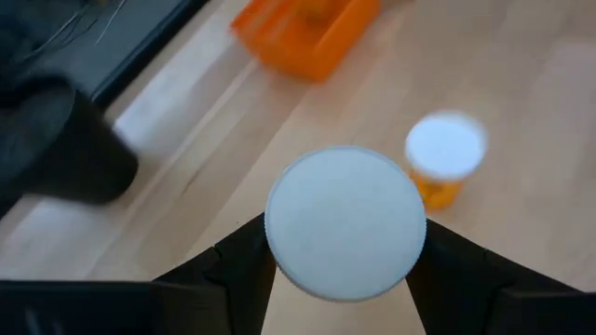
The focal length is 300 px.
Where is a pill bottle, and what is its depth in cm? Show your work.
Pixel: (345, 223)
Endpoints: (264, 223), (426, 223)
Size in pixels = 426 - 264 = 162 px
Real size ~ 4.9 cm
Depth = focal length * real size / size in pixels = 300 * 4.9 / 162 = 9.1 cm
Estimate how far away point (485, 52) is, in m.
0.289
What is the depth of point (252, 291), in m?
0.073
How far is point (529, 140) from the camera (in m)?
0.241
